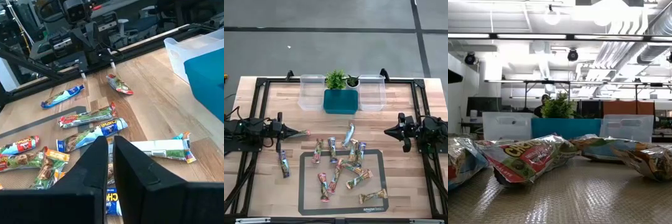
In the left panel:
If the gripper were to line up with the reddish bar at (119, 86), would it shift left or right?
right
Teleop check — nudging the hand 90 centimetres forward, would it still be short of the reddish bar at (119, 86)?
no
